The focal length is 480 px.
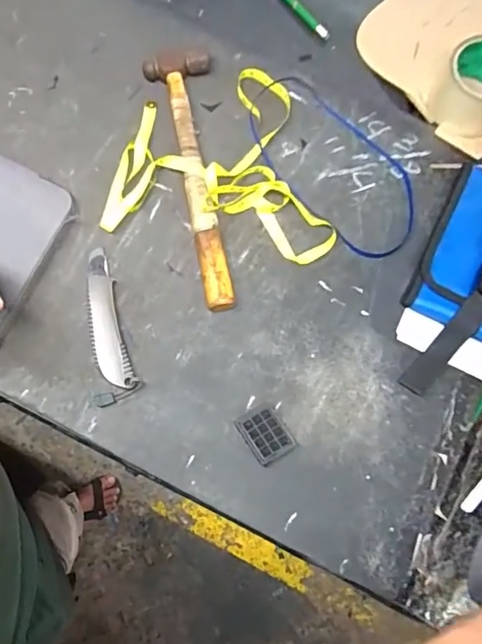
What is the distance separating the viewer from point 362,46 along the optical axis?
68.4 centimetres

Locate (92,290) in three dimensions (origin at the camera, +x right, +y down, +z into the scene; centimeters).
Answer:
(-16.4, -3.1, 51.2)

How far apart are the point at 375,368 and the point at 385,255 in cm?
12.9

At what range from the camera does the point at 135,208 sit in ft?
1.81

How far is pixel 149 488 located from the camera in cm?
127.1

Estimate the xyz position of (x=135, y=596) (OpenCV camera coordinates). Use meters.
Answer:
(-0.291, 0.759, 1.184)

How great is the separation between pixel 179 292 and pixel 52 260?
0.15 metres

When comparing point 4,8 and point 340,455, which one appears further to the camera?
point 4,8

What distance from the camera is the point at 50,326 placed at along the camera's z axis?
49.8 centimetres

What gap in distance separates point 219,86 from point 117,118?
4.97 inches

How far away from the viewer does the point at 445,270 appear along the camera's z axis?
55.1 centimetres

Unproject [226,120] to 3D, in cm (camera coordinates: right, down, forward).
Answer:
(-2.3, -22.5, 60.6)

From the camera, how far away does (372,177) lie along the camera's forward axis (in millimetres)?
613

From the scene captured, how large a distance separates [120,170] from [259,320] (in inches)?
8.99

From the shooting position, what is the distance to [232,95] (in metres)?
0.61

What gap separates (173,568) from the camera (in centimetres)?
120.6

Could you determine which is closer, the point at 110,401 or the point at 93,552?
the point at 110,401

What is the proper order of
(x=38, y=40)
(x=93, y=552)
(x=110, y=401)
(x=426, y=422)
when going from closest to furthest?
(x=110, y=401) → (x=426, y=422) → (x=38, y=40) → (x=93, y=552)

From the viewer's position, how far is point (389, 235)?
592 millimetres

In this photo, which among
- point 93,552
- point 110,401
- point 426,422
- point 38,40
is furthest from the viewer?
point 93,552

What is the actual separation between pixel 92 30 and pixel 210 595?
1.23m

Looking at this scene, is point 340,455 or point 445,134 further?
point 445,134

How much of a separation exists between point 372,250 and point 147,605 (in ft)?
3.65
